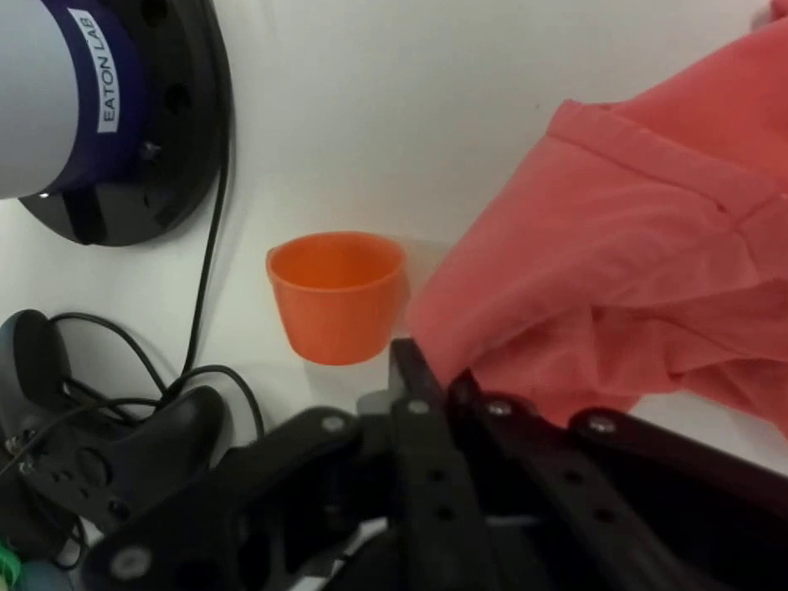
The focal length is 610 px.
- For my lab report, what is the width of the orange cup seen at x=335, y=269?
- The real-world width of the orange cup seen at x=335, y=269 is close to 0.058 m.
